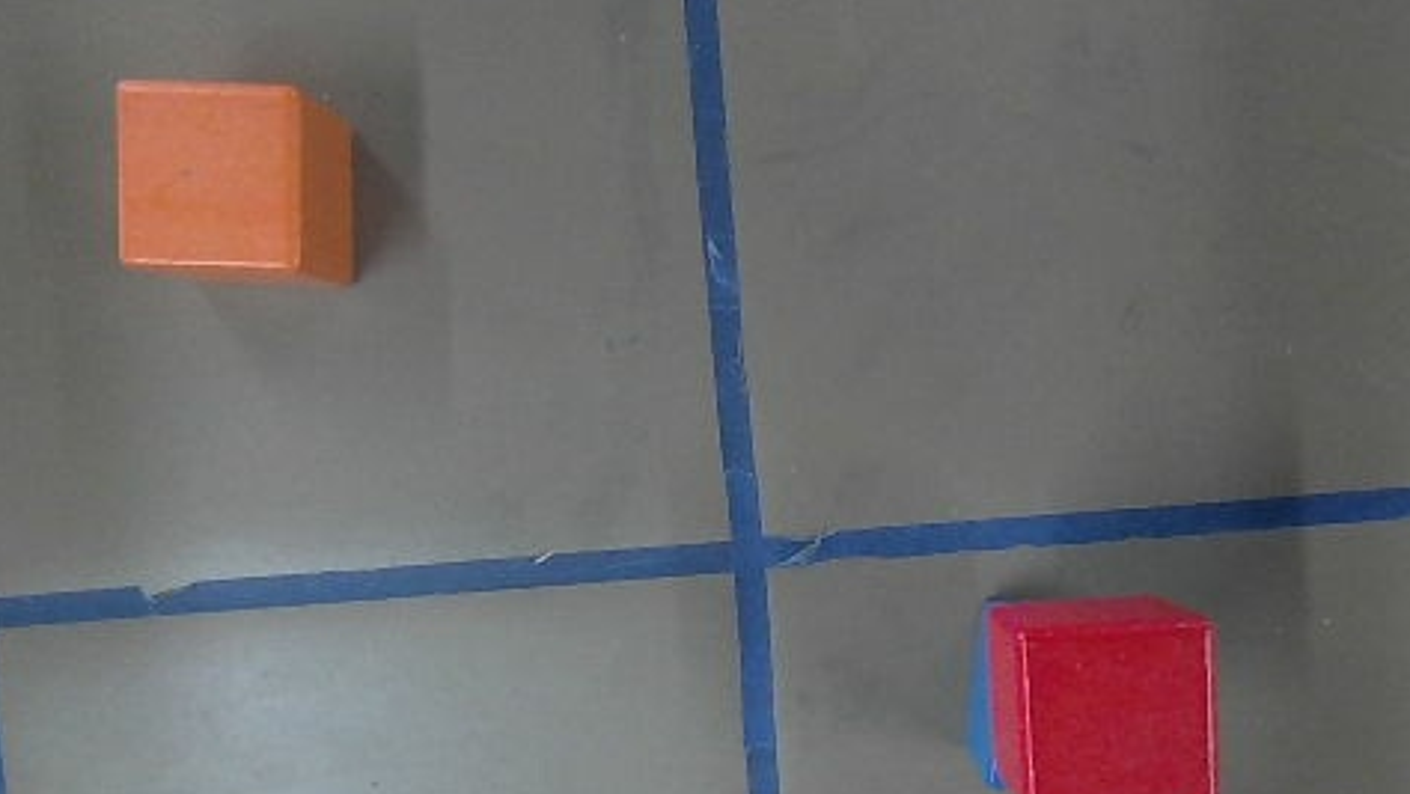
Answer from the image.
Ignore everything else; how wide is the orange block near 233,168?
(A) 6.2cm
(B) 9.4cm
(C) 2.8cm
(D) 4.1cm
A
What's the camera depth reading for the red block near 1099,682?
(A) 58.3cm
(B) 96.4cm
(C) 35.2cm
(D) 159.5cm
C
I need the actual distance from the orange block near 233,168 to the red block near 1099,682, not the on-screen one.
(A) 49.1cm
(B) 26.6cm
B
